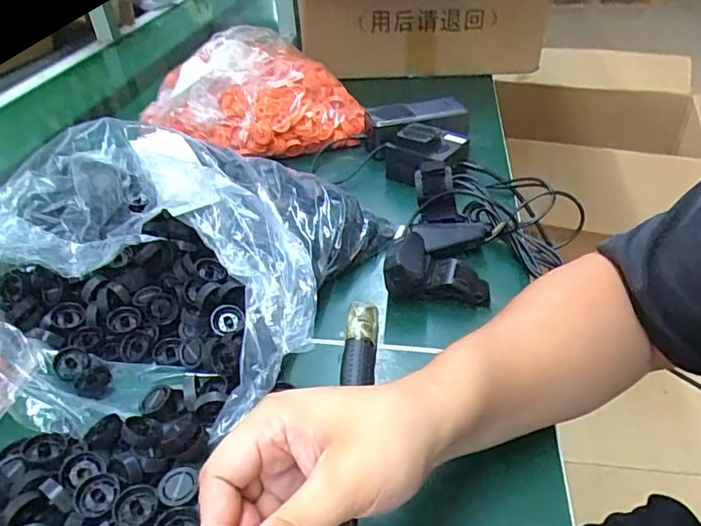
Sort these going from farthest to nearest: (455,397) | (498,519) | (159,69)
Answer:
(159,69)
(498,519)
(455,397)

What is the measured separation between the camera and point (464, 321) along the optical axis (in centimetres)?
44.4

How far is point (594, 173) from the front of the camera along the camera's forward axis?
1.246 metres

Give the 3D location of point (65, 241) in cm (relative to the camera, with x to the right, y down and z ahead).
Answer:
(-22.9, -1.7, 42.0)

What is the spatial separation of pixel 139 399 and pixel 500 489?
26.0 centimetres

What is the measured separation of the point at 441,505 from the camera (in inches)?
12.25

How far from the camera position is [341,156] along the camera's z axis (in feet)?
2.221

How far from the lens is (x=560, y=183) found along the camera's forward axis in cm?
122.4

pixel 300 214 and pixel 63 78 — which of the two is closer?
pixel 300 214

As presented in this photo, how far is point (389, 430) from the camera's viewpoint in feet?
0.796

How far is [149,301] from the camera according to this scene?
1.426 ft

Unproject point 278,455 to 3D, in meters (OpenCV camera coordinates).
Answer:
(-0.034, 0.090, 0.245)

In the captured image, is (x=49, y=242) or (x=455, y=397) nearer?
(x=455, y=397)

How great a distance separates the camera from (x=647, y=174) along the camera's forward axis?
126.6 cm

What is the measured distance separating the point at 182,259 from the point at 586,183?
1.075 metres

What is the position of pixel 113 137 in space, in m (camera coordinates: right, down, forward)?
(-0.198, -0.105, 0.437)

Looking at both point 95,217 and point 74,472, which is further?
point 95,217

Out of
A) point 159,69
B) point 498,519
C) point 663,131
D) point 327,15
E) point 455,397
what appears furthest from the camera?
point 663,131

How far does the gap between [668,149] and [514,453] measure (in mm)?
1823

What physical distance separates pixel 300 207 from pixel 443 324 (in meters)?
0.166

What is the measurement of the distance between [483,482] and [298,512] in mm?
142

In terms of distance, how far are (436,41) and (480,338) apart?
690 mm

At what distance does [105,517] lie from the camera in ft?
1.010
